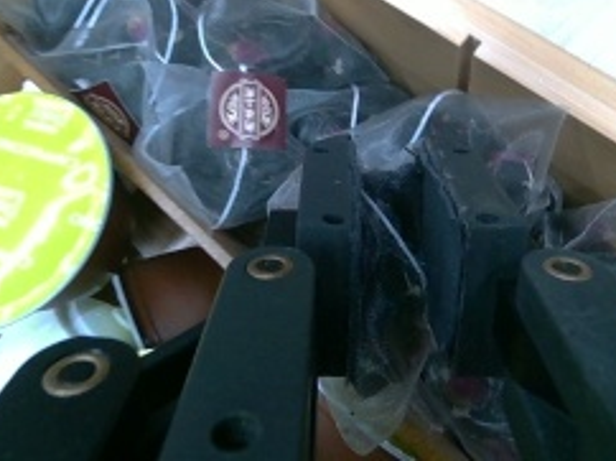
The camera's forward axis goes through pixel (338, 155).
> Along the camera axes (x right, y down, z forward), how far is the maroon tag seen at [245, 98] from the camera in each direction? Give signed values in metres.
[-0.024, -0.015, 0.143]
